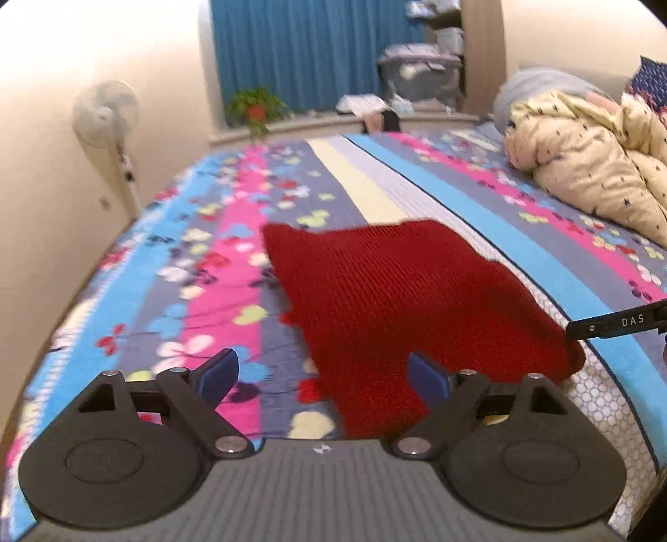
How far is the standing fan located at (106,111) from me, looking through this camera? 49.5in
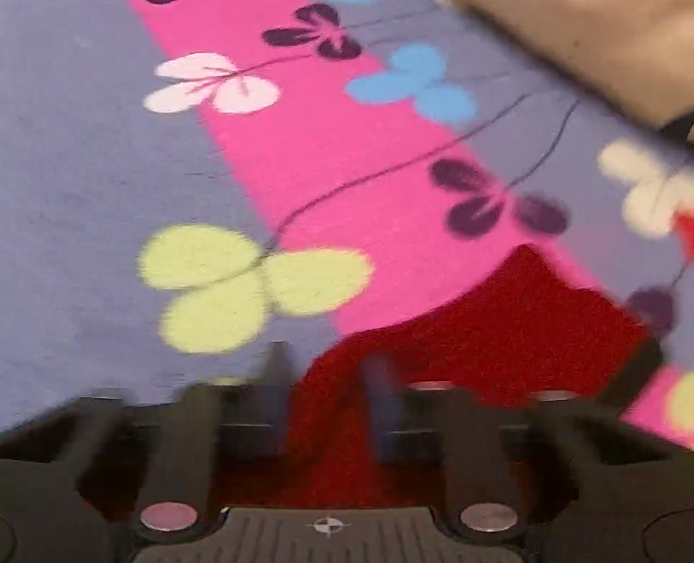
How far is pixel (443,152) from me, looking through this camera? 9.5in
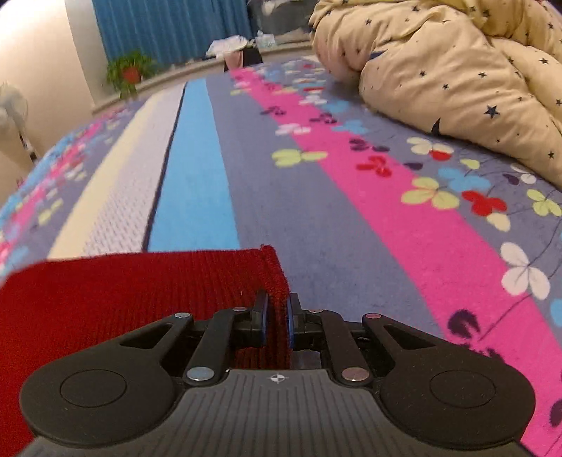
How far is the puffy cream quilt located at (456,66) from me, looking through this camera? 11.1in
